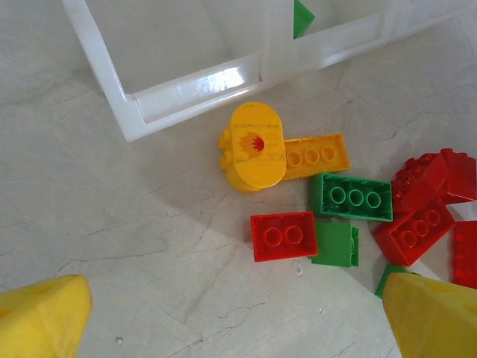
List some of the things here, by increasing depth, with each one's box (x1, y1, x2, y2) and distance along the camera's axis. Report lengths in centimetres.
yellow rounded toy block: [218, 102, 286, 192]; 20.4 cm
red toy block: [250, 211, 318, 262]; 21.0 cm
green toy block: [310, 223, 359, 267]; 21.3 cm
green toy block: [309, 173, 393, 222]; 22.4 cm
red toy block: [373, 197, 455, 266]; 23.2 cm
white plastic bin: [63, 0, 476, 141]; 23.2 cm
red toy block: [391, 154, 446, 213]; 23.3 cm
green toy block: [293, 0, 315, 40]; 23.7 cm
yellow rounded toy block: [283, 133, 350, 180]; 23.9 cm
red toy block: [439, 148, 477, 204]; 24.4 cm
red toy block: [452, 221, 477, 289]; 25.4 cm

